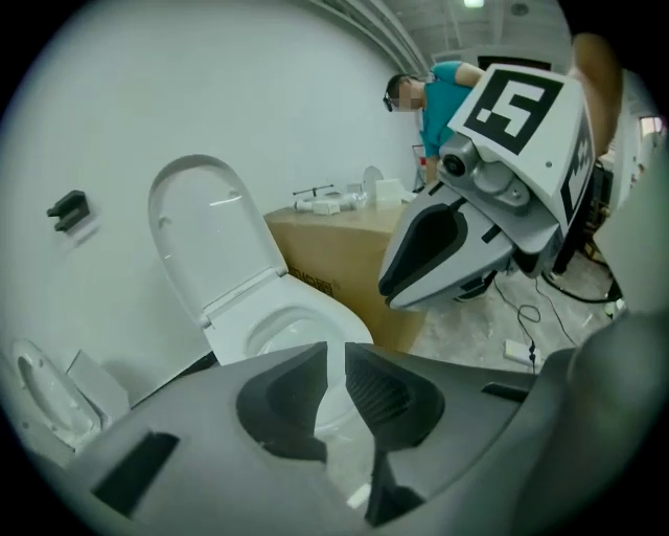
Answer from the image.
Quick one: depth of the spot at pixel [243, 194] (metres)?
Roughly 0.508 metres.
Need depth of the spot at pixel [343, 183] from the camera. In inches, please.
Looks like 47.0 inches.
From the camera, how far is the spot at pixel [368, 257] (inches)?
Roughly 15.0 inches.
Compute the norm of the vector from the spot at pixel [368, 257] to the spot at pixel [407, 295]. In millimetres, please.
I'd say 279 millimetres.
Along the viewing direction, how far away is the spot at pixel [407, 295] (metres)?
About 0.108 metres.
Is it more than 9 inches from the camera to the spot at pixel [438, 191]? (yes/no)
no
